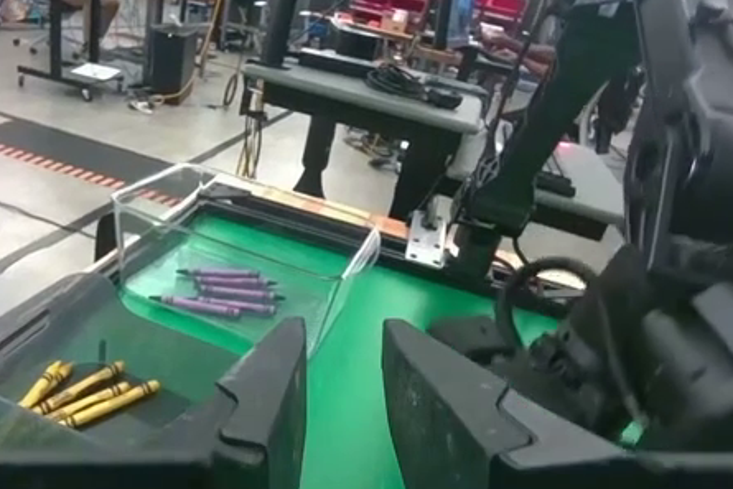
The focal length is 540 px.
Q: Scanning upward from the bottom edge of the image, which of the gold crayon located at (98, 410) or the purple crayon located at (188, 303) do you hit last?
(1) the purple crayon
(2) the gold crayon
A: 1
Q: Does the purple crayon located at (188, 303) fall inside the right half of the frame?
(1) yes
(2) no
A: 2
